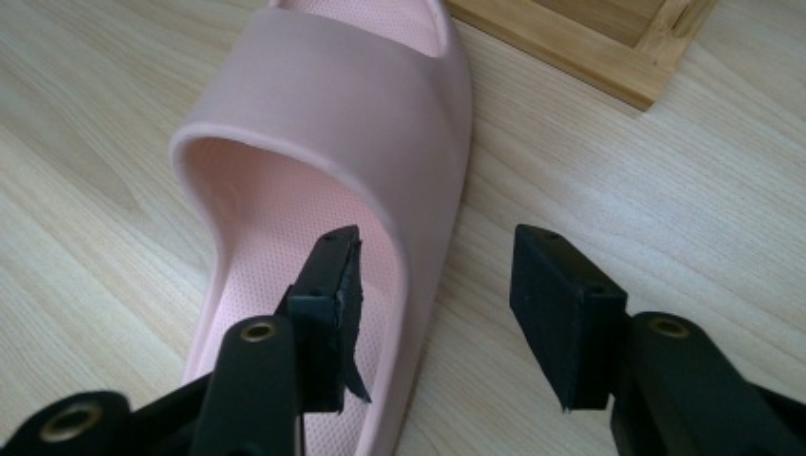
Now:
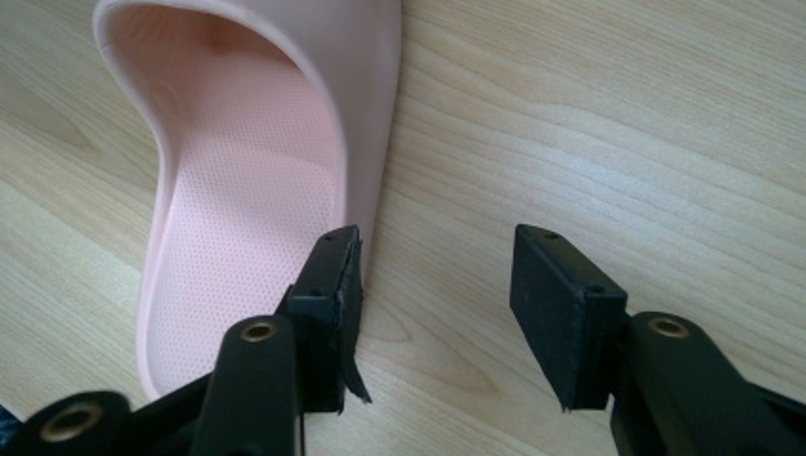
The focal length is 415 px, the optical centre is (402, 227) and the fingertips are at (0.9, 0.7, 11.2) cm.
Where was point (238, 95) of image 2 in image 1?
[296, 195]
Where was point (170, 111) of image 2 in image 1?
[228, 211]
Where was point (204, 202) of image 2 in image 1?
[252, 302]
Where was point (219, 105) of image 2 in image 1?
[276, 203]
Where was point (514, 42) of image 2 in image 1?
[581, 161]
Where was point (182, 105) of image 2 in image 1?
[240, 204]
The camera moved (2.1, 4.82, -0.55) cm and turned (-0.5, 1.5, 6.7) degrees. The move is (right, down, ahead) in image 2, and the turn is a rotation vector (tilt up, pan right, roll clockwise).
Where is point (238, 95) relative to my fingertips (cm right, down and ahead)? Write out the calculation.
Match in image 1: (296, 195)
Lens distortion: small
Without the rotation = (296, 195) rotated by (0.5, -1.5, -6.7) degrees = (281, 204)
Parallax in y = 204 − 95 = 109 px
Pixels from centre = 204 − 227 = -23 px
Depth = (focal length × move down − pixels from centre × move ahead) / parallax = (415 × 4.82 − (-23) × (-0.55)) / 109 = (2000.3 − 12.65) / 109 = 1987.65 / 109 = 18.2 cm
Right of the camera = (x − centre x) × depth / focal length = (238 − 402) × 18.2 / 415 = -7.2 cm
Down from the camera = (y − centre y) × depth / focal length = (95 − 227) × 18.2 / 415 = -5.8 cm
Offset = (right, down, depth) − fingertips = (-7.2, -5.8, 18.2) − (0.9, 0.7, 11.2) = (-8.1, -6.5, 7.0) cm
Between the fingers? no
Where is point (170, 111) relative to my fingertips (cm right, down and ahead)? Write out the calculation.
Match in image 1: (228, 211)
Lens distortion: small
Without the rotation = (228, 211) rotated by (0.5, -1.5, -6.7) degrees = (214, 228)
Parallax in y = 228 − 111 = 117 px
Pixels from centre = 228 − 227 = 1 px
Depth = (focal length × move down − pixels from centre × move ahead) / parallax = (415 × 4.82 − 1 × (-0.55)) / 117 = (2000.3 − (-0.55)) / 117 = 2000.85 / 117 = 17.1 cm
Right of the camera ≈ -9.7 cm
Down from the camera ≈ -4.9 cm
Offset = (right, down, depth) − fingertips = (-9.7, -4.9, 17.1) − (0.9, 0.7, 11.2) = (-10.6, -5.6, 5.9) cm
Between the fingers? no
